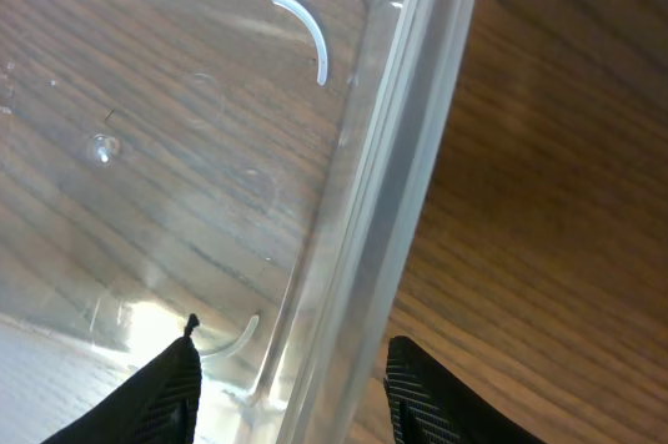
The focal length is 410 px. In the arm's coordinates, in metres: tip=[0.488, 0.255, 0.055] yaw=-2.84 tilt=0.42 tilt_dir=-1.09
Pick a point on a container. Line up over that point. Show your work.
Container: pixel (165, 150)
Where the gripper would land: (304, 309)
Error right in the image: about -0.055 m
Error up in the image: about 0.061 m
Image right, in the arm's axes = (cos(yaw), sin(yaw)) = (cos(-2.84), sin(-2.84)) = (-0.955, -0.297)
Image up, in the arm's axes = (-sin(yaw), cos(yaw)) = (0.297, -0.955)
Move = error right * image right + error up * image up = -0.055 * (-0.955, -0.297) + 0.061 * (0.297, -0.955) = (0.071, -0.042) m
New position = tip + move = (0.488, 0.255) + (0.071, -0.042) = (0.559, 0.213) m
Length of the move = sqrt(0.071^2 + (-0.042)^2) = 0.082 m
Already lined up (within 0.02 m)? 0.082 >= 0.02, so no
